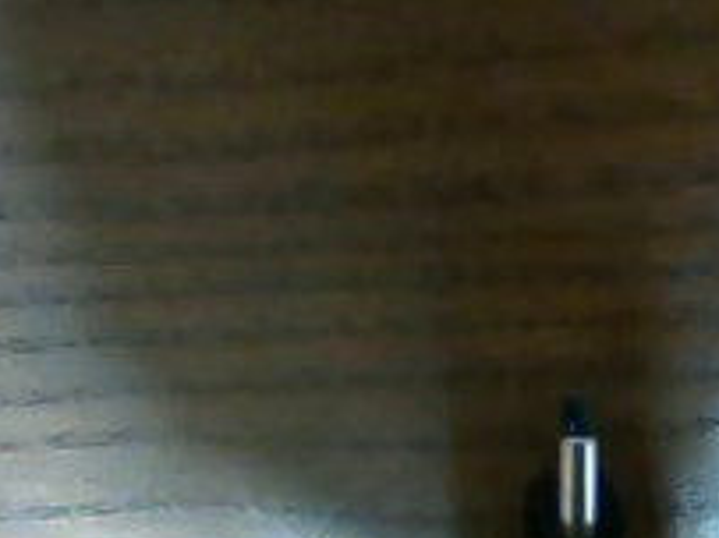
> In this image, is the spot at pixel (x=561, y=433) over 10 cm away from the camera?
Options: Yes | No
No
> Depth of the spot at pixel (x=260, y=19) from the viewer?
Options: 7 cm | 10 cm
7 cm
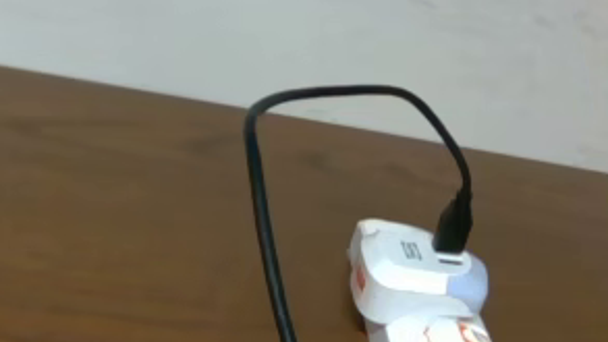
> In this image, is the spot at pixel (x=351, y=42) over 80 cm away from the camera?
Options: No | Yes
No
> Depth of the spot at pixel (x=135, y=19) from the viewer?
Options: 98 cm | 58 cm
58 cm
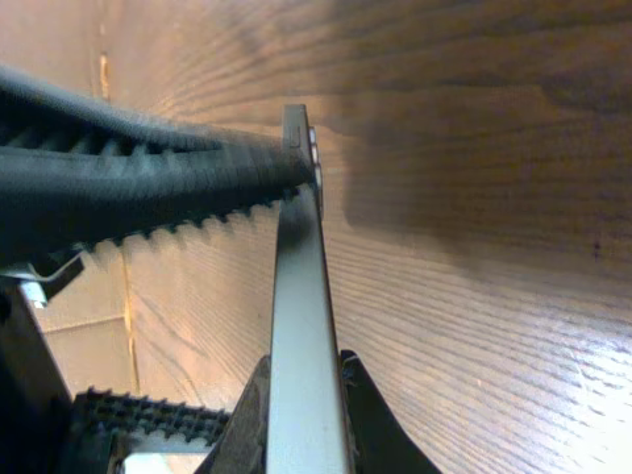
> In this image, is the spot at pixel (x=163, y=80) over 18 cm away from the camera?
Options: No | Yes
Yes
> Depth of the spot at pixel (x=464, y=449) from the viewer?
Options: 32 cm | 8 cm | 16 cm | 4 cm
16 cm
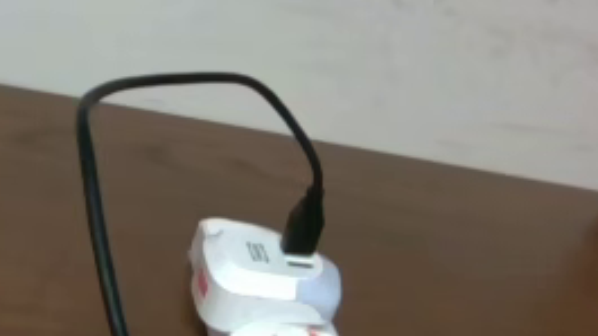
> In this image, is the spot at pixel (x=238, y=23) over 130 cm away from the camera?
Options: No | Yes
No
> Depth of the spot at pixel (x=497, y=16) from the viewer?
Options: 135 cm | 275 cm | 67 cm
67 cm
